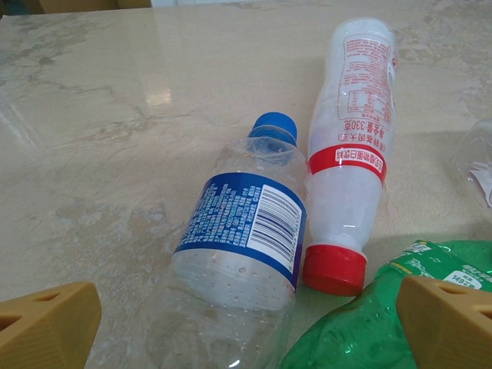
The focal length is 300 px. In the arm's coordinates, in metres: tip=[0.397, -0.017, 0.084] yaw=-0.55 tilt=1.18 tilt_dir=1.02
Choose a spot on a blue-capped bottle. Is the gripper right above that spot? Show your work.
Blue-capped bottle: pixel (226, 297)
Spot straight below the gripper: (245, 312)
Gap right in the picture ~ -0.007 m
Gap up in the picture ~ 0.005 m
Picture right, in the arm's axes = (cos(yaw), sin(yaw)) = (cos(-0.55), sin(-0.55)) = (0.853, -0.523)
Picture up, in the arm's axes = (-sin(yaw), cos(yaw)) = (0.523, 0.853)
Move = gap right * picture right + gap up * picture up = -0.007 * (0.853, -0.523) + 0.005 * (0.523, 0.853) = (-0.003, 0.008) m
New position = tip + move = (0.397, -0.017) + (-0.003, 0.008) = (0.394, -0.009) m
Distance to move = sqrt((-0.003)**2 + 0.008**2) = 0.009 m
Lined up (within 0.02 m)? 0.009 < 0.02, so yes
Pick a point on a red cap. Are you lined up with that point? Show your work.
Red cap: pixel (334, 268)
Spot straight below the gripper: (245, 312)
Gap right in the picture ~ 0.042 m
Gap up in the picture ~ 0.027 m
Picture right, in the arm's axes = (cos(yaw), sin(yaw)) = (cos(-0.55), sin(-0.55)) = (0.853, -0.523)
Picture up, in the arm's axes = (-sin(yaw), cos(yaw)) = (0.523, 0.853)
Move = gap right * picture right + gap up * picture up = 0.042 * (0.853, -0.523) + 0.027 * (0.523, 0.853) = (0.050, 0.001) m
New position = tip + move = (0.397, -0.017) + (0.050, 0.001) = (0.447, -0.016) m
Distance to move = sqrt(0.050**2 + 0.001**2) = 0.050 m
Lined up (within 0.02 m)? 0.050 >= 0.02, so no
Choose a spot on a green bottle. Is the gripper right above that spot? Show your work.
Green bottle: pixel (361, 336)
Spot straight below the gripper: (245, 312)
Gap right in the picture ~ 0.044 m
Gap up in the picture ~ -0.006 m
Picture right, in the arm's axes = (cos(yaw), sin(yaw)) = (cos(-0.55), sin(-0.55)) = (0.853, -0.523)
Picture up, in the arm's axes = (-sin(yaw), cos(yaw)) = (0.523, 0.853)
Move = gap right * picture right + gap up * picture up = 0.044 * (0.853, -0.523) + (-0.006) * (0.523, 0.853) = (0.034, -0.028) m
New position = tip + move = (0.397, -0.017) + (0.034, -0.028) = (0.431, -0.045) m
Distance to move = sqrt(0.034**2 + (-0.028)**2) = 0.044 m
Lined up (within 0.02 m)? 0.044 >= 0.02, so no
